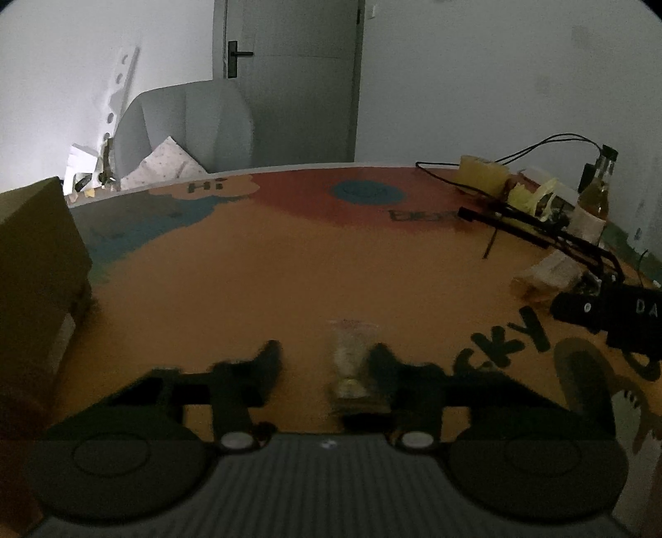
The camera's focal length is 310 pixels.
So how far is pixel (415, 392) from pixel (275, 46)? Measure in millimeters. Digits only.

1909

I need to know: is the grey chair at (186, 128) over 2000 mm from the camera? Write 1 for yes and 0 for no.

0

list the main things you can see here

A grey chair with a pale cushion, a door, a table with a colourful printed top, a cardboard box, a glass bottle, a yellow block, black cables, a small clear packet and the black gripper.

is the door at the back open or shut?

The door is shut.

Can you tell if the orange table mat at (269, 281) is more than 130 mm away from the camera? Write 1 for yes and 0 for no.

1

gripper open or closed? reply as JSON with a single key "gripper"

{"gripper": "open"}

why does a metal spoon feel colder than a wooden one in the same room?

Metal conducts heat away from your hand faster than wood does, so it feels colder even at the same temperature.

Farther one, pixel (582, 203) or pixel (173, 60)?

pixel (173, 60)

